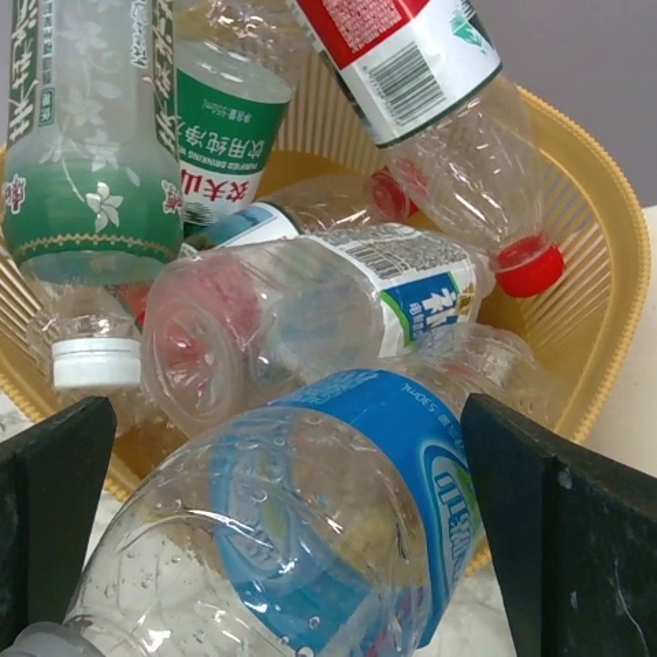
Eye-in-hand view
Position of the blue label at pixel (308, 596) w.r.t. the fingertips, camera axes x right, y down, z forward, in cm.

(0.6, 2.6, -4.9)

